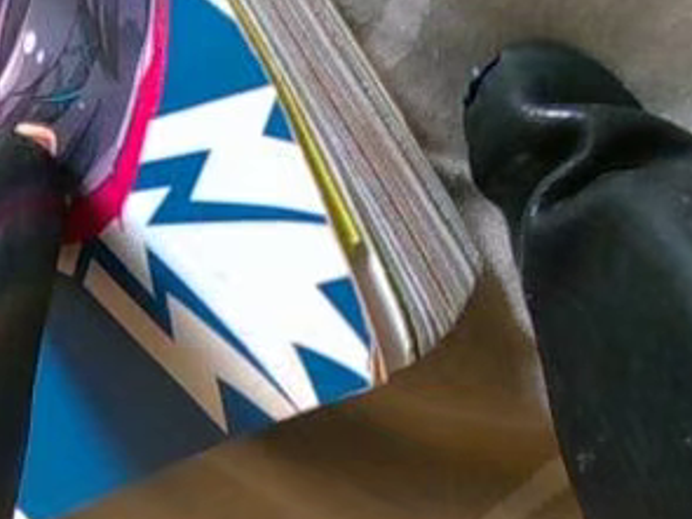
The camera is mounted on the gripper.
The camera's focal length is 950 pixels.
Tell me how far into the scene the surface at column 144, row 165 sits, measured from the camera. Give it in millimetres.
97 millimetres

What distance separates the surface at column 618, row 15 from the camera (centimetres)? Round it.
9 centimetres

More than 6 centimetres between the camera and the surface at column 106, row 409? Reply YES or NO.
YES

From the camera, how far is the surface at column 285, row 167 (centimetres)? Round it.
9 centimetres

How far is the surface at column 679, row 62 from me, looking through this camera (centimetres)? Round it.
10 centimetres

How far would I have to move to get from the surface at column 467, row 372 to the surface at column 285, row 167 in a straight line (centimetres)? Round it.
3 centimetres

